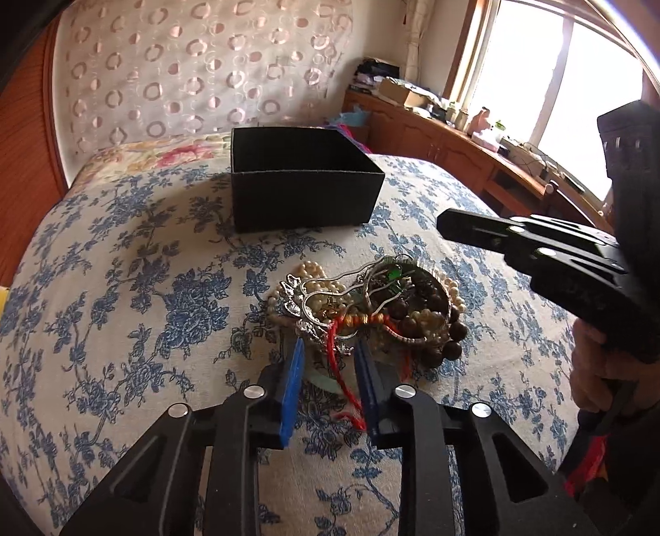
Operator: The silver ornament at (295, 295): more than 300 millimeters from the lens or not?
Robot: no
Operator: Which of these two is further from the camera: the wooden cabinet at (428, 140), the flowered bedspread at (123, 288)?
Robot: the wooden cabinet
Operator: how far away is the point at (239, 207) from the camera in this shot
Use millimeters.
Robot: roughly 181 millimeters
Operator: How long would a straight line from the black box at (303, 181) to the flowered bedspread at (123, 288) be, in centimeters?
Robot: roughly 16.2 centimeters
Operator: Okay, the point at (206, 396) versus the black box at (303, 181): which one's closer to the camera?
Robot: the point at (206, 396)
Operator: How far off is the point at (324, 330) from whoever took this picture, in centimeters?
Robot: roughly 14.3 centimeters
